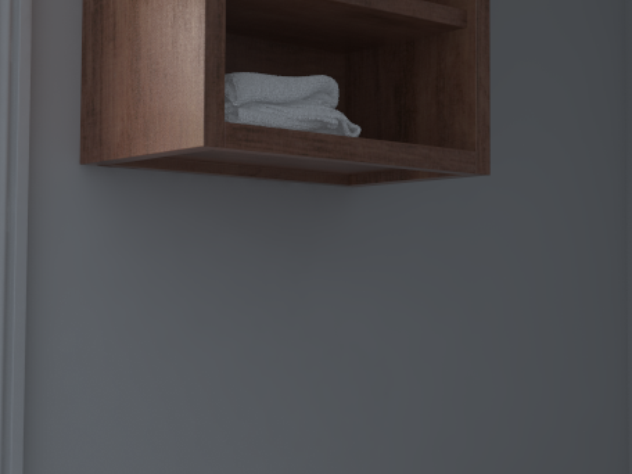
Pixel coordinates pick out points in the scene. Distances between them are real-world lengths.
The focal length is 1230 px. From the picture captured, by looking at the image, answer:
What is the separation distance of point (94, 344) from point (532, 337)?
1.18 metres

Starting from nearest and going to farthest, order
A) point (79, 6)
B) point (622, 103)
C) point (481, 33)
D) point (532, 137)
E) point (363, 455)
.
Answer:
point (79, 6) < point (481, 33) < point (363, 455) < point (532, 137) < point (622, 103)

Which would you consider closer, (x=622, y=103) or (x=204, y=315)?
(x=204, y=315)

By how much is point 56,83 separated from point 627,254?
1.65 m

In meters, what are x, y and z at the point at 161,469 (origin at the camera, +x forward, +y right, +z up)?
(2.18, -0.28, -0.41)

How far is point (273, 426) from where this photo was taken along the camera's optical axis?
92.8 inches

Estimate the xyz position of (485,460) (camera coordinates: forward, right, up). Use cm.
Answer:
(276, 37, -49)

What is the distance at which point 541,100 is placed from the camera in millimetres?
2934

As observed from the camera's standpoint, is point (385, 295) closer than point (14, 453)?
No

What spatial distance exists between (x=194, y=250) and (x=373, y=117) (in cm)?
46

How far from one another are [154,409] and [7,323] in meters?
0.34

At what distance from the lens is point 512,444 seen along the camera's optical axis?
282 cm

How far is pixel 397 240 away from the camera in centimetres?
260

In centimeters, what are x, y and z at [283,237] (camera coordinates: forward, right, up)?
(239, -6, 0)

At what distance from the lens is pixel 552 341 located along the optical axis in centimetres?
293

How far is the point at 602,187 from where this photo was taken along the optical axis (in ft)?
10.1

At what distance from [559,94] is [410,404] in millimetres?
869

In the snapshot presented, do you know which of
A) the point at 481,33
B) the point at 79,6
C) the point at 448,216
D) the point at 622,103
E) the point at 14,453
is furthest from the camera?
the point at 622,103

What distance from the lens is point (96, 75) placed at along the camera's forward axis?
2.05 meters

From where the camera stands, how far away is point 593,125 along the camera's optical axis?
3067mm

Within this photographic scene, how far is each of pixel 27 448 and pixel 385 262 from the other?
2.93 ft

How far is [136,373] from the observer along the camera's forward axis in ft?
7.06
